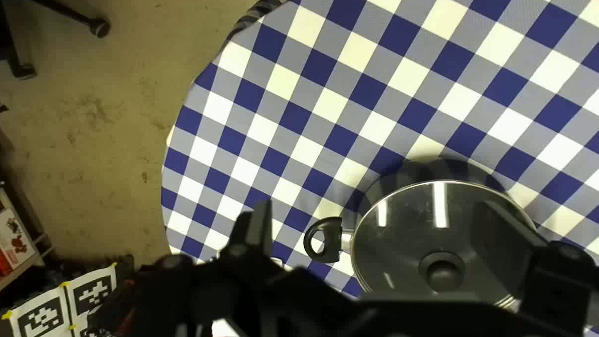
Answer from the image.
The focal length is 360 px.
**For this image, determine the depth of the spot at pixel (281, 206). In millimeters, please.**
roughly 656 mm

**How far into the scene is the spot at pixel (373, 237), counting from the camera, in millimeters?**
roughly 516 mm

**Report the point-to-point distance between the spot at pixel (3, 185) and the spot at pixel (199, 48). In millimeters, please.**
roughly 1330 mm

